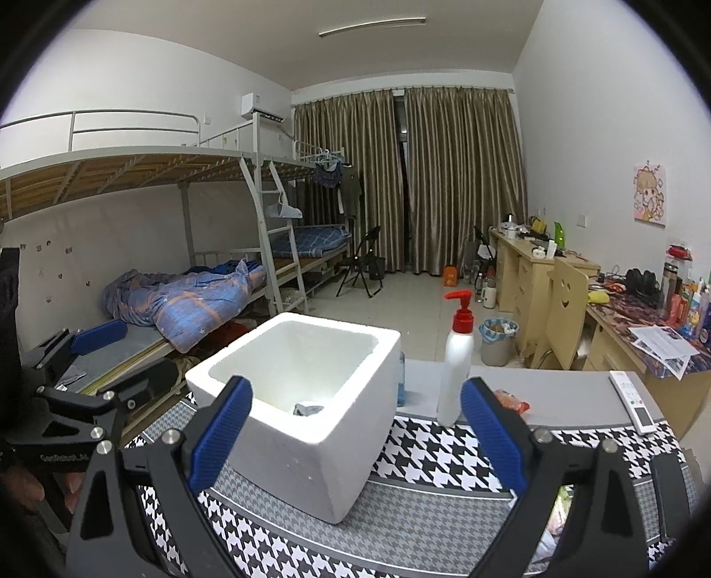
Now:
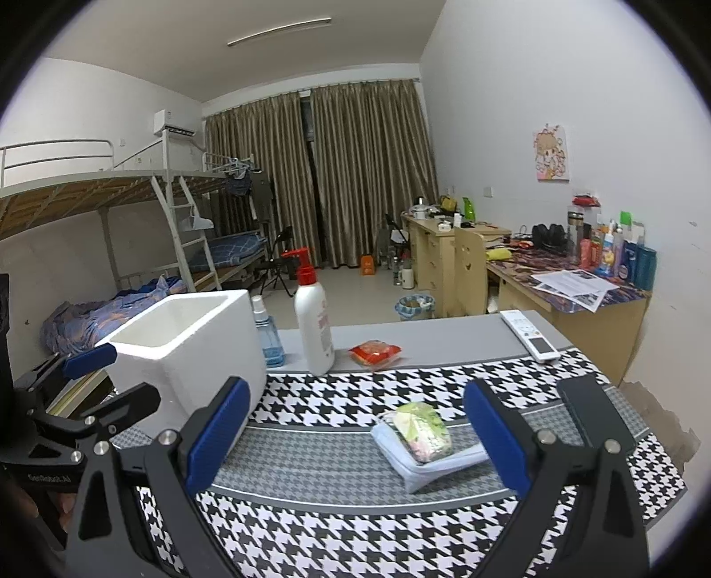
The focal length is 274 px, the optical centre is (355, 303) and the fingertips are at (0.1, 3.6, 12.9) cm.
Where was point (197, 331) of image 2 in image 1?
[357, 398]
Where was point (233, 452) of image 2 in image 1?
[353, 511]
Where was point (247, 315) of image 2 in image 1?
[394, 362]
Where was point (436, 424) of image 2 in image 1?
[565, 498]
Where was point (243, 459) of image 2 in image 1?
[365, 520]
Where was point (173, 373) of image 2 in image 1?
[327, 456]
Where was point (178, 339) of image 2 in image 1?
[336, 411]
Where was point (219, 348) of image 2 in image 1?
[369, 408]
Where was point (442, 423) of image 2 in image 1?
[567, 495]
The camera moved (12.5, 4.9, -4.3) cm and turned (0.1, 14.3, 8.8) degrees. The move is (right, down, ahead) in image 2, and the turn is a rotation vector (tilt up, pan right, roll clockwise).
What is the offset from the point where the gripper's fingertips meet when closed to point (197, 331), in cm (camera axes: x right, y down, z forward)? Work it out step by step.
Same point in image 1: (357, 398)
Lens distortion: too large to triangulate
Estimated depth ≈ 24.9 cm
Right of the camera ≈ -16.4 cm
Down from the camera ≈ 2.9 cm
From the fingertips = (right, down, depth) − fingertips = (-16.4, 2.9, 24.9) − (0.1, 3.6, 12.9) = (-16.5, -0.7, 12.0) cm
Between the fingers? no
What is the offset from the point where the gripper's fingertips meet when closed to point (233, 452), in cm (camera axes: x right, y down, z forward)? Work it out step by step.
Same point in image 1: (353, 511)
Lens distortion: too large to triangulate
Estimated depth ≈ 27.9 cm
Right of the camera ≈ -15.3 cm
Down from the camera ≈ 18.6 cm
From the fingertips = (right, down, depth) − fingertips = (-15.3, 18.6, 27.9) − (0.1, 3.6, 12.9) = (-15.4, 15.0, 15.0) cm
Between the fingers? no
